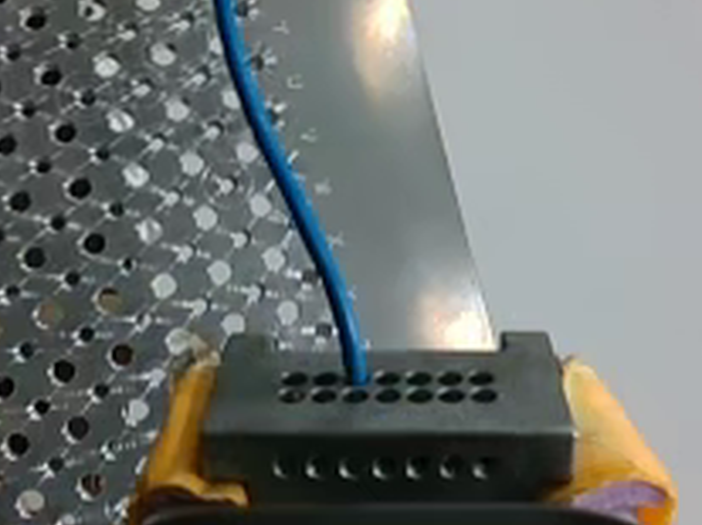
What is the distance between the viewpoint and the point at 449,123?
0.388 metres

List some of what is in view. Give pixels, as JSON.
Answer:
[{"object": "blue cable", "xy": [276, 143]}, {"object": "black connector", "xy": [388, 414]}]

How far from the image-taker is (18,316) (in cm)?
34.7

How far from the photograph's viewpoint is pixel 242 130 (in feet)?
1.196

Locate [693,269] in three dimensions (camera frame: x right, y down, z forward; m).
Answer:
(0.138, 0.003, 0.409)

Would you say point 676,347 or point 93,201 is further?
point 676,347

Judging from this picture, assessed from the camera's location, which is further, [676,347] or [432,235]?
[676,347]

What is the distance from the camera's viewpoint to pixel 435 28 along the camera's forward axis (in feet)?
1.272

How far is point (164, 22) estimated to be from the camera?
0.361 m

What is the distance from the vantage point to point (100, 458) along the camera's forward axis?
0.349m

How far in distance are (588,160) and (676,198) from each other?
4.0 cm

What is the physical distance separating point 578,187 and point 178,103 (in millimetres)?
157

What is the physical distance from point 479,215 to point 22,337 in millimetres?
172

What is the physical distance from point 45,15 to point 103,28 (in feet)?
0.064

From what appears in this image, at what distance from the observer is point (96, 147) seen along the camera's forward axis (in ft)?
1.165

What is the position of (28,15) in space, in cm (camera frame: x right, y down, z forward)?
(-11.1, -8.6, 35.6)

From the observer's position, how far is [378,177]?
37.3cm

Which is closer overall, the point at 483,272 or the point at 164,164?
the point at 164,164
